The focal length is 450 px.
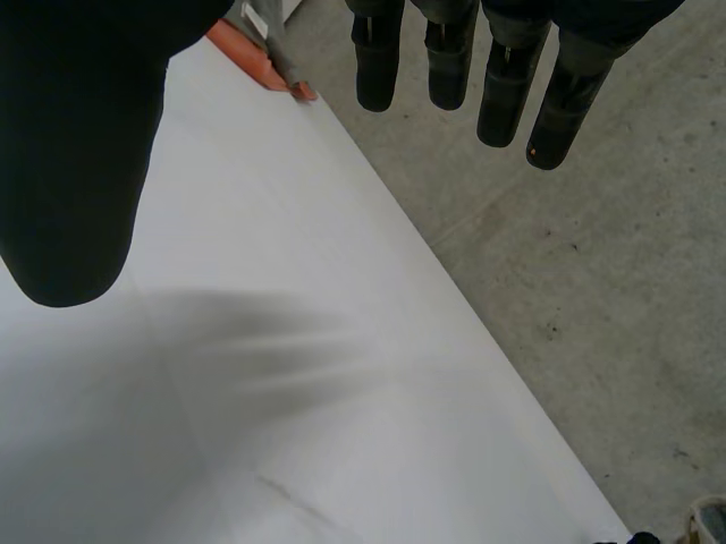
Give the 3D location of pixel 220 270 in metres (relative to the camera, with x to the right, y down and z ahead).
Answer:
(-0.083, 0.001, 0.267)

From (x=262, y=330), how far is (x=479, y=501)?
0.660 feet

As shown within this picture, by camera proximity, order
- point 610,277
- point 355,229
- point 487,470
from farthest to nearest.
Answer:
point 610,277, point 355,229, point 487,470

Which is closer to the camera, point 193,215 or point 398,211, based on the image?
point 193,215

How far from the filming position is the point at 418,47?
2.507 ft

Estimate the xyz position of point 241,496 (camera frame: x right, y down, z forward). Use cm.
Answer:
(-4.8, 9.3, 18.1)

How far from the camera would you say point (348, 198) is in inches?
21.73

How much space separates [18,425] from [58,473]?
19mm

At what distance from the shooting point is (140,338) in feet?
0.635

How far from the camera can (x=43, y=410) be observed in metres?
0.147

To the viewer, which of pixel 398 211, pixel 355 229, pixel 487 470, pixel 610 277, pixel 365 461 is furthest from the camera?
pixel 398 211

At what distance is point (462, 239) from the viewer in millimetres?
698

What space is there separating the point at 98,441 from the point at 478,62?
2.384 feet

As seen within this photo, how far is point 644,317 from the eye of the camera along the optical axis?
0.565 meters

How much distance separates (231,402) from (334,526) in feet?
0.245

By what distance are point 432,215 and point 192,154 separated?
46.5 centimetres

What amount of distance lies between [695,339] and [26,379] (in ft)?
2.135

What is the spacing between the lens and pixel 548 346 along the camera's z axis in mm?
622

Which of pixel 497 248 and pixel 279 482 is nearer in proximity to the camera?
pixel 279 482

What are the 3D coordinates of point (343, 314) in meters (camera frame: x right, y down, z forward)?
(-0.012, 0.036, 0.345)

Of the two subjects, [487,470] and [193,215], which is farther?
[487,470]

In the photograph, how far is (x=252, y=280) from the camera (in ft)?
0.932

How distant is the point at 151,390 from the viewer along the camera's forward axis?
0.597 ft
